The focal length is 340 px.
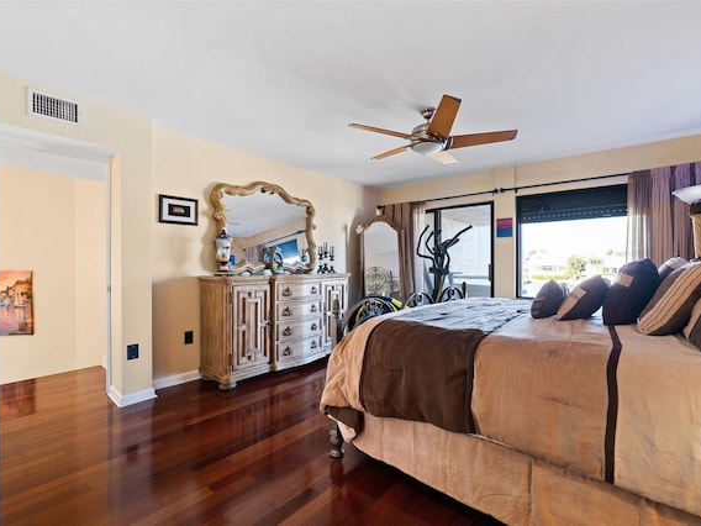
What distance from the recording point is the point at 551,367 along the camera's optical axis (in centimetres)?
126

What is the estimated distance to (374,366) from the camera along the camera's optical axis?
1.72m

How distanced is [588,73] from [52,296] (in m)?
5.28

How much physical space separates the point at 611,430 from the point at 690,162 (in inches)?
135

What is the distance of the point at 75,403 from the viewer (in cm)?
282

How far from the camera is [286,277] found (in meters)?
3.55

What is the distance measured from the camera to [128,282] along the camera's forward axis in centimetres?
283

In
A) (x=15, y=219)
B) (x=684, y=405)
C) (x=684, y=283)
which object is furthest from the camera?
(x=15, y=219)

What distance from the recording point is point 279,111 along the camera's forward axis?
2.74 m

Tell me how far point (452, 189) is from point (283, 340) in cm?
306

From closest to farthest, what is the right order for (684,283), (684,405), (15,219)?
(684,405) → (684,283) → (15,219)

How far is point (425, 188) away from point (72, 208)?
4416 millimetres

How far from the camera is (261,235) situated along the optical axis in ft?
12.8

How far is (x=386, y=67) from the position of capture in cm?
210

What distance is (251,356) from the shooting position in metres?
3.27

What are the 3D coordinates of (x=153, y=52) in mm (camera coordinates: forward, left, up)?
(2012, 1142, 1225)

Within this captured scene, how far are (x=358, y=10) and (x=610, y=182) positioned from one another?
3.36 meters

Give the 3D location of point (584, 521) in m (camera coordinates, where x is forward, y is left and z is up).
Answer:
(1.20, -0.86, -0.95)

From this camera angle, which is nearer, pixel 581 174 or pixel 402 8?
pixel 402 8

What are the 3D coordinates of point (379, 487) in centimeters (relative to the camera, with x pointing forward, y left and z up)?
(170, -15, -114)

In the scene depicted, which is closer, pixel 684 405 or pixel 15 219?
pixel 684 405

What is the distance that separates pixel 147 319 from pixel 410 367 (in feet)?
7.85

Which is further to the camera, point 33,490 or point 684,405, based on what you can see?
point 33,490
